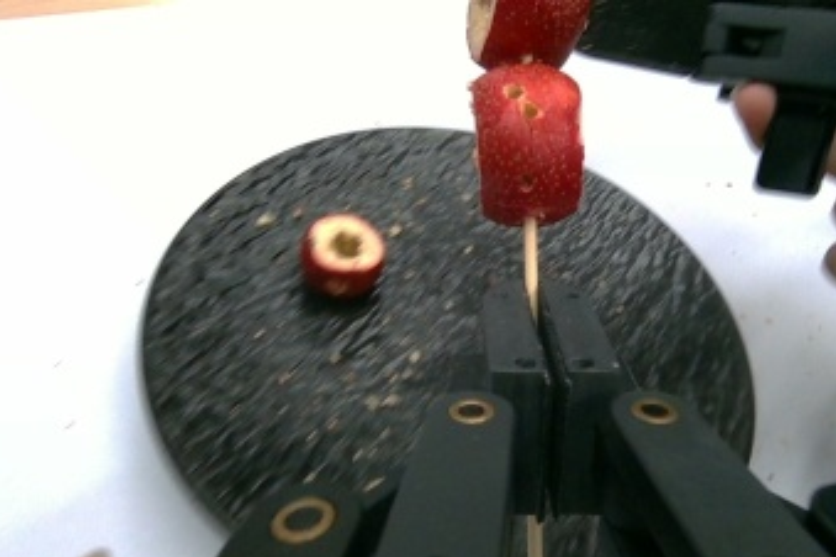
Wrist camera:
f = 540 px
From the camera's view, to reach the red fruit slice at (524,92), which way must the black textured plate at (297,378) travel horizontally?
right
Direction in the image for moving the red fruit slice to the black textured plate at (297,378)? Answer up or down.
down
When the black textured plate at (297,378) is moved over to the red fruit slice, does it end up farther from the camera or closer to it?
closer
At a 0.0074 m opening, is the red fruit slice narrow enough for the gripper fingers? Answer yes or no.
no
